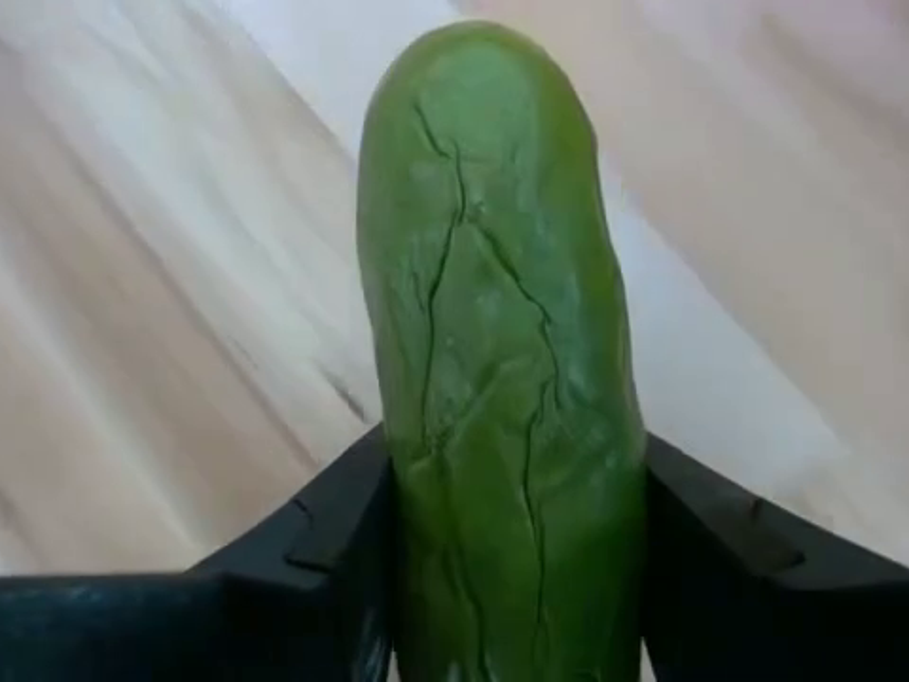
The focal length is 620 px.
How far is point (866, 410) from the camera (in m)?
0.137
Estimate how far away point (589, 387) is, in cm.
7.8
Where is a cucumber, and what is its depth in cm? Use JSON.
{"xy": [495, 360], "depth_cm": 7.7}
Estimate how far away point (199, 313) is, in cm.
15.2
